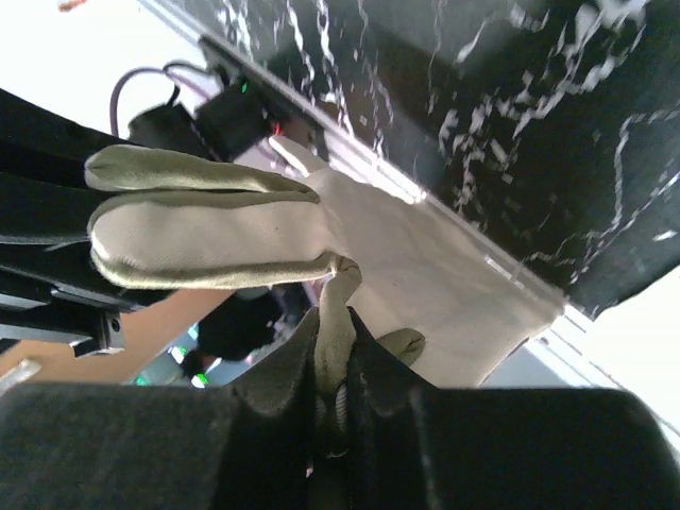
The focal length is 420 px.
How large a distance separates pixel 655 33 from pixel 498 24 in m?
0.058

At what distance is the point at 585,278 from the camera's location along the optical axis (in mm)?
232

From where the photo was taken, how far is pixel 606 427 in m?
0.032

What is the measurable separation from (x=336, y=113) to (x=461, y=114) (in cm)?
13.6

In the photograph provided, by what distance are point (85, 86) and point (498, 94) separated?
630 mm

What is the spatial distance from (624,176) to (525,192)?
57mm

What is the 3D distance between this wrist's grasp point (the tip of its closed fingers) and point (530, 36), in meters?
0.132

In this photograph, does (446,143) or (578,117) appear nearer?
(578,117)

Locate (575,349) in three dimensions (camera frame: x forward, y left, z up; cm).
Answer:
(29.0, -16.4, -6.3)

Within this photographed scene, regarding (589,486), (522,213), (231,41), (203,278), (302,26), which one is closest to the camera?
(589,486)

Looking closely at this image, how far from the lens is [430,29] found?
0.199 m

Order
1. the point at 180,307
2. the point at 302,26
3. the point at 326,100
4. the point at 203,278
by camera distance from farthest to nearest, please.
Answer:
the point at 180,307 → the point at 326,100 → the point at 302,26 → the point at 203,278

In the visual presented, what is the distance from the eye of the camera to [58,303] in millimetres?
158

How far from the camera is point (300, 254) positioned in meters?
0.146

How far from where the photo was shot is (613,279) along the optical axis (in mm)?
215

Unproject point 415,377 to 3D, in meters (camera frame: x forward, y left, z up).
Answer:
(0.081, -0.015, -0.023)

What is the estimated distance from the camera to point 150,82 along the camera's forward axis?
2.155ft

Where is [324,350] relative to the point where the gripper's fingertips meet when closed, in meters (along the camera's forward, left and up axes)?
(-0.048, 0.001, -0.002)

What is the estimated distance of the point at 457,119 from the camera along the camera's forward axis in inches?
8.93

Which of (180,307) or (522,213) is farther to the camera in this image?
(180,307)

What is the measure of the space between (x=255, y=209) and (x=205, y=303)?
53.52 inches

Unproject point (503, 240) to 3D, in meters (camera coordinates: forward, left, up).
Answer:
(0.270, -0.106, 0.012)

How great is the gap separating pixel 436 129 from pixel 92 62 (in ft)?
1.876

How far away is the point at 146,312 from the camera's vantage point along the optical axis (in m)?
1.268

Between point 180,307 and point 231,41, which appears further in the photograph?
point 180,307

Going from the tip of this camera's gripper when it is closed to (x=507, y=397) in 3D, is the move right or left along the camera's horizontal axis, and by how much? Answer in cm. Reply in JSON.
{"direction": "right", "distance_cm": 1.6}

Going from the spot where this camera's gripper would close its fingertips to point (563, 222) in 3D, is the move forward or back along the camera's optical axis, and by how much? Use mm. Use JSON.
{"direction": "forward", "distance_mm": 67}
